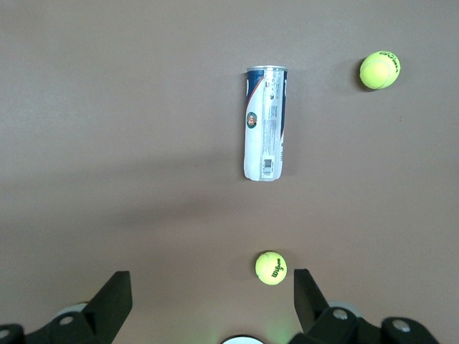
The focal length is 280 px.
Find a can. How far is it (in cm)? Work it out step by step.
Location: (267, 80)
Opposite edges: (262, 180), (267, 65)
Apparent size = sqrt((267 - 262)^2 + (180 - 65)^2) = 115 px
True size: about 20.6 cm
Depth = focal length * true size / apparent size = 280 * 20.6 / 115 = 50.2 cm
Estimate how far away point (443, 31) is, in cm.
52.7
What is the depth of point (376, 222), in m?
0.617
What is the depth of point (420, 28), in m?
0.527
